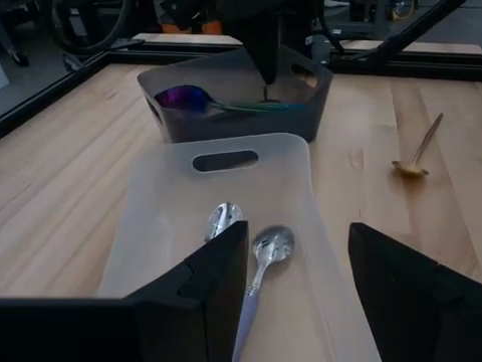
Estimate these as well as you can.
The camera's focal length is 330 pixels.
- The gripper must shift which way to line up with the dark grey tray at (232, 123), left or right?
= left
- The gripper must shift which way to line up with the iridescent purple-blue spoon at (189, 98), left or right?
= left
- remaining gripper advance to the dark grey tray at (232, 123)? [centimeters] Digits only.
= 23.9
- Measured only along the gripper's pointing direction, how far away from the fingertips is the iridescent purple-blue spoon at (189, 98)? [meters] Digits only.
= 0.306
